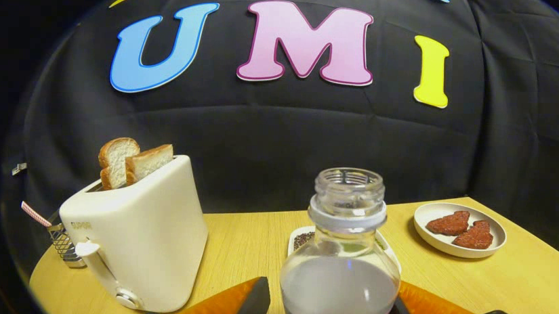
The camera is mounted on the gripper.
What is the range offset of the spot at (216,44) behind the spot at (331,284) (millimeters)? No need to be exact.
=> ~390 mm
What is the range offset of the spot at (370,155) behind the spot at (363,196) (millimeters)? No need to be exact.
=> ~494 mm
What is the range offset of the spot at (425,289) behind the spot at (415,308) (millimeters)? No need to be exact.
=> ~114 mm
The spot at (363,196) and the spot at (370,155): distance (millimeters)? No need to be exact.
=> ~540 mm
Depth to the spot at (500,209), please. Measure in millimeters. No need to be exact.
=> ~563 mm
